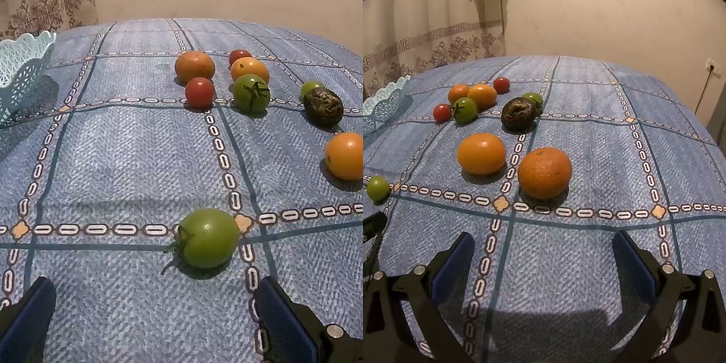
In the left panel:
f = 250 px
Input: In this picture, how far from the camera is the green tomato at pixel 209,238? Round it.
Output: It's about 10 centimetres away.
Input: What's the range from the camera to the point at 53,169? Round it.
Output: That's 15 centimetres.
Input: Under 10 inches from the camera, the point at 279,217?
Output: yep
